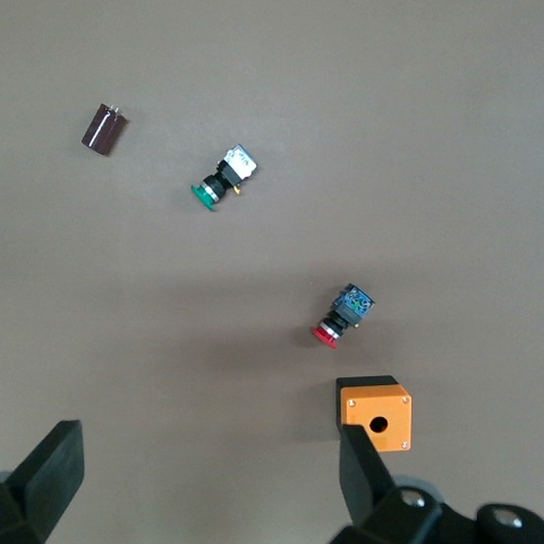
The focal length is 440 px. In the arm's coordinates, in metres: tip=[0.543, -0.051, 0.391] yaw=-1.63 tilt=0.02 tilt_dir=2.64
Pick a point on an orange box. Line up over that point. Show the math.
Orange box: pixel (376, 414)
Going straight down, the gripper lands at: (235, 280)
Gap right in the picture ≈ 0.166 m
Gap up in the picture ≈ -0.154 m
Picture right, in the arm's axes = (cos(yaw), sin(yaw)) = (cos(-1.63), sin(-1.63)) = (-0.059, -0.998)
Picture up, in the arm's axes = (-sin(yaw), cos(yaw)) = (0.998, -0.059)
Move = gap right * picture right + gap up * picture up = 0.166 * (-0.059, -0.998) + (-0.154) * (0.998, -0.059) = (-0.163, -0.157) m
Goal = tip + move = (0.543, -0.051) + (-0.163, -0.157) = (0.380, -0.208) m
Distance to move = sqrt((-0.163)^2 + (-0.157)^2) = 0.226 m
Lined up already (within 0.02 m)? 0.226 >= 0.02, so no
